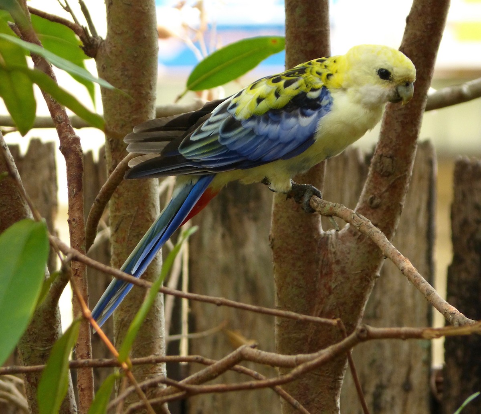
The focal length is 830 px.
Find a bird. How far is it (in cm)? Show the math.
Position in the image: (260, 139)
Endpoints: (91, 314), (402, 54)
Span in pixels = √((402 − 91)² + (314 − 54)²) = 405 px
Real span ≈ 28.0 cm
Depth = focal length × real span ÷ span in pixels = 830 × 28.0 ÷ 405 = 57.4 cm
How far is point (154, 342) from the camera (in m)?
0.516
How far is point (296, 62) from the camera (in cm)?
57.4
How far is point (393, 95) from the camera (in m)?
0.544
